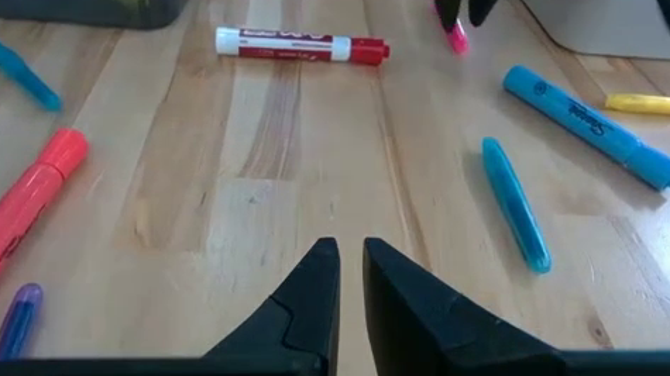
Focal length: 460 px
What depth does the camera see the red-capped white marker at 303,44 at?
roughly 0.315m

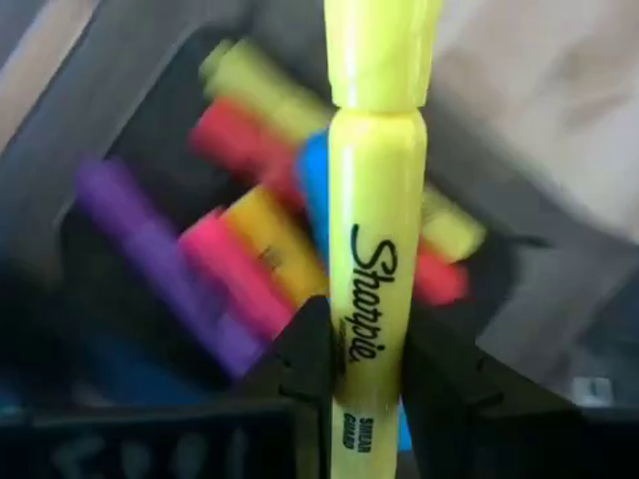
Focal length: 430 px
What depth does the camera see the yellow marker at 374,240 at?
roughly 0.071m

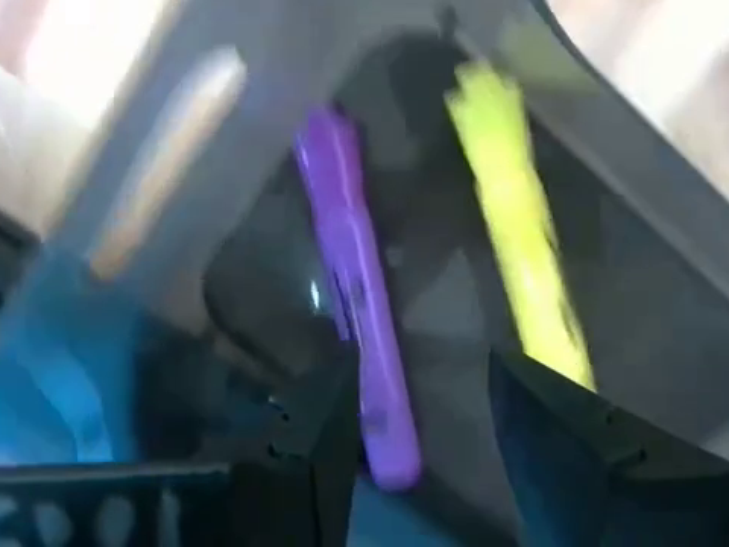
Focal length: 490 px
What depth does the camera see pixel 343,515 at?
roughly 0.087m

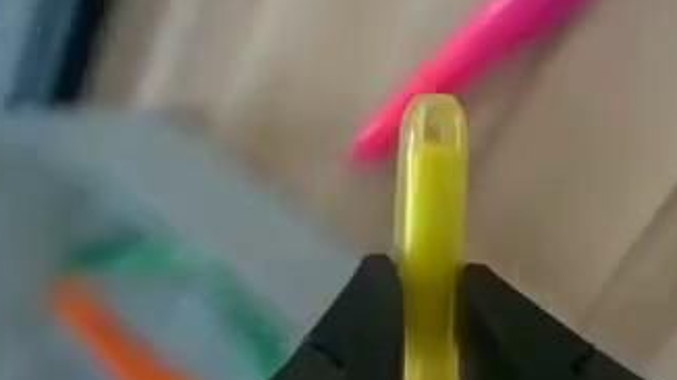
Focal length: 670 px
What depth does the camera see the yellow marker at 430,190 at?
roughly 0.099m

